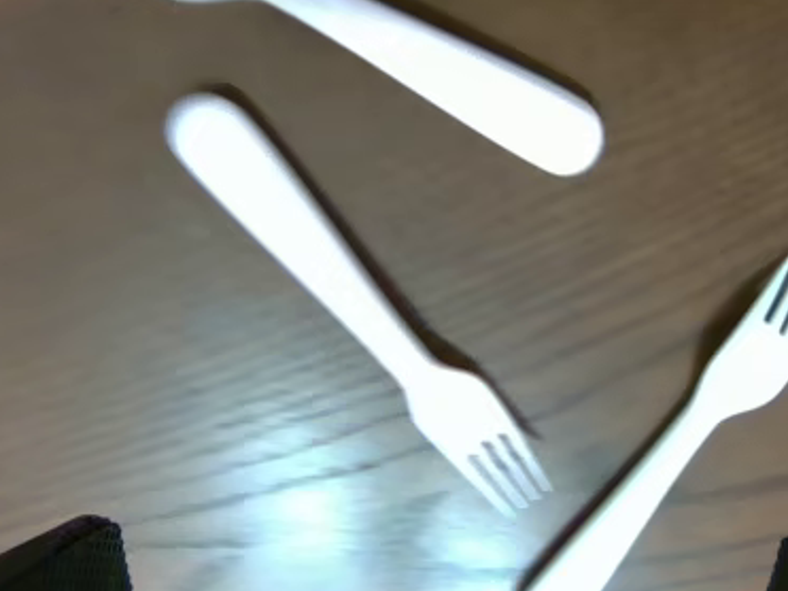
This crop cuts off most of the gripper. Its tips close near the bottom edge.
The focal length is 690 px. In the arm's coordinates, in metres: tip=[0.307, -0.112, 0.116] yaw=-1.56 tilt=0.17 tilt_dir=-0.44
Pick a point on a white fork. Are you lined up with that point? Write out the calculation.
White fork: pixel (228, 156)
Going straight down, the gripper lands at: (413, 327)
Error right in the picture ≈ -0.053 m
Error up in the picture ≈ 0.053 m
Picture right, in the arm's axes = (cos(yaw), sin(yaw)) = (cos(-1.56), sin(-1.56)) = (0.011, -1.000)
Picture up, in the arm's axes = (-sin(yaw), cos(yaw)) = (1.000, 0.011)
Move = error right × picture right + error up × picture up = -0.053 × (0.011, -1.000) + 0.053 × (1.000, 0.011) = (0.052, 0.054) m
Target = tip + move = (0.307, -0.112) + (0.052, 0.054) = (0.359, -0.058) m
Length of the move = √(0.052² + 0.054²) = 0.075 m
Lined up (within 0.02 m)? 0.075 ≥ 0.02, so no
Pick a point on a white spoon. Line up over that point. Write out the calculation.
White spoon: pixel (512, 105)
Going straight down, the gripper lands at: (413, 327)
Error right in the picture ≈ 0.029 m
Error up in the picture ≈ 0.067 m
Picture right, in the arm's axes = (cos(yaw), sin(yaw)) = (cos(-1.56), sin(-1.56)) = (0.011, -1.000)
Picture up, in the arm's axes = (-sin(yaw), cos(yaw)) = (1.000, 0.011)
Move = error right × picture right + error up × picture up = 0.029 × (0.011, -1.000) + 0.067 × (1.000, 0.011) = (0.067, -0.028) m
Target = tip + move = (0.307, -0.112) + (0.067, -0.028) = (0.374, -0.140) m
Length of the move = √(0.067² + (-0.028)²) = 0.073 m
Lined up before the move (within 0.02 m)? 0.073 ≥ 0.02, so no
